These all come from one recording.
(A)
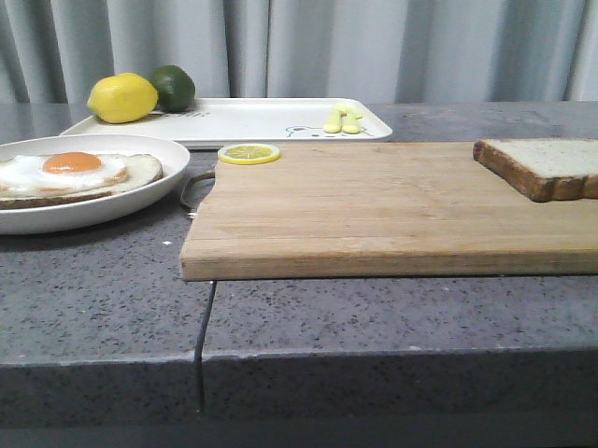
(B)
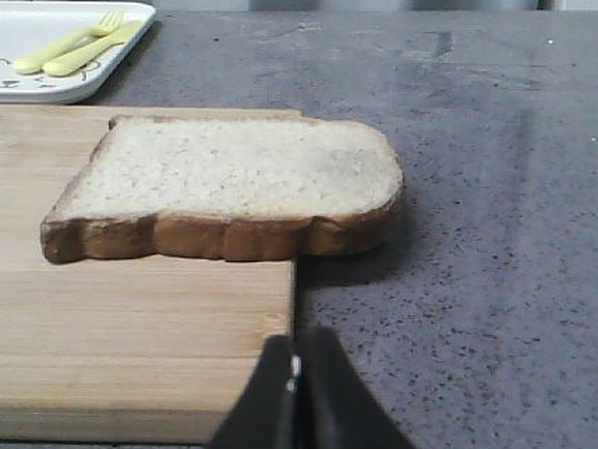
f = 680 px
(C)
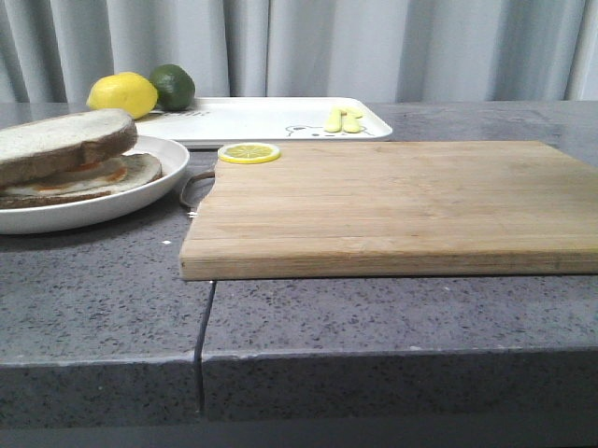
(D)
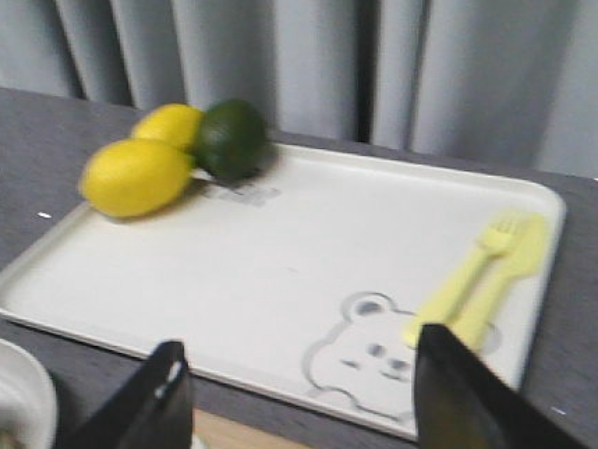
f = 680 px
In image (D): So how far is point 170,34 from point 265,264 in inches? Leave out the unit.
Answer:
13
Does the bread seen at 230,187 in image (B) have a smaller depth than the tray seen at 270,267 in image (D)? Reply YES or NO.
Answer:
YES
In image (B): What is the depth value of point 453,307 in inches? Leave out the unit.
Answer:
10
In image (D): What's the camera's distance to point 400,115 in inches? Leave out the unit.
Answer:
25
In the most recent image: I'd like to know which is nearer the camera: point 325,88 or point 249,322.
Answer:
point 249,322
